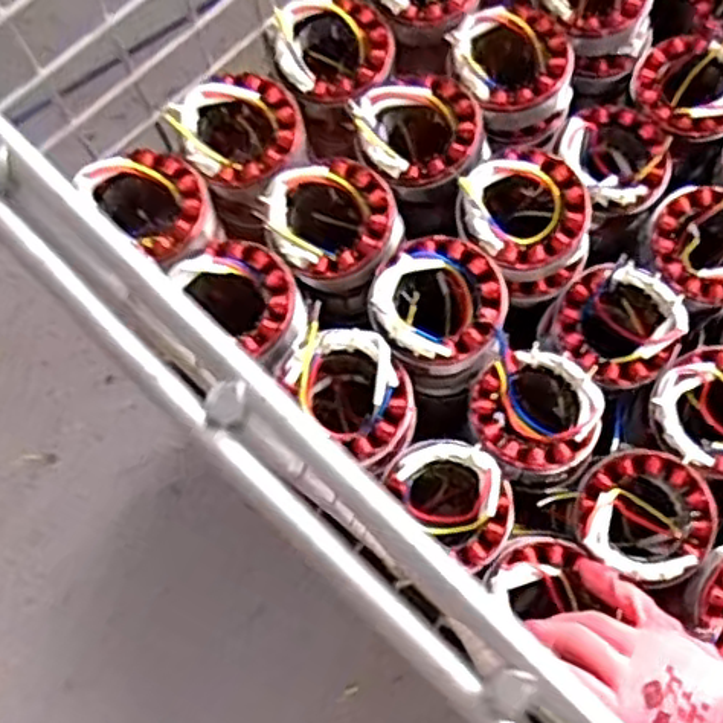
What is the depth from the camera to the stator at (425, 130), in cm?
61.6
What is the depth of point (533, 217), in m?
0.569
